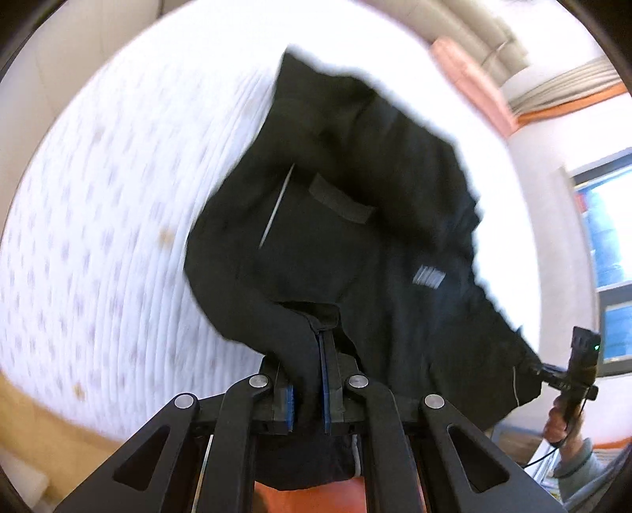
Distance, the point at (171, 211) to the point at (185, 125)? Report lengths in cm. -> 13.5
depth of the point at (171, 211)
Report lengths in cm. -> 23.5
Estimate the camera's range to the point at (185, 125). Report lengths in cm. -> 25.9
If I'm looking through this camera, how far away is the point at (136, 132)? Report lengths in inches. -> 8.9
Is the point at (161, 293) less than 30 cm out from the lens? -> yep
